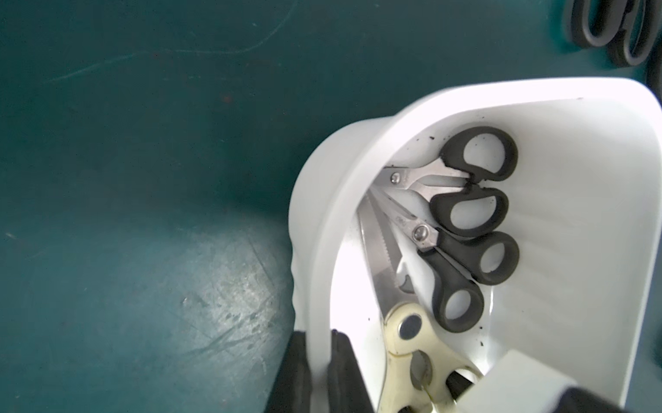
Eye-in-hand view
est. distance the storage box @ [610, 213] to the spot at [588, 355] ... 7 cm.
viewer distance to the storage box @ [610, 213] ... 14 cm.
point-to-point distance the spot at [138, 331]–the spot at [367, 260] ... 12 cm.
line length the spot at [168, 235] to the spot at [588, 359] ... 22 cm.
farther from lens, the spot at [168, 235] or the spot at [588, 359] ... The spot at [588, 359].
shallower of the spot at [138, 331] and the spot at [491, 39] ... The spot at [138, 331].
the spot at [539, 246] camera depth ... 18 cm.
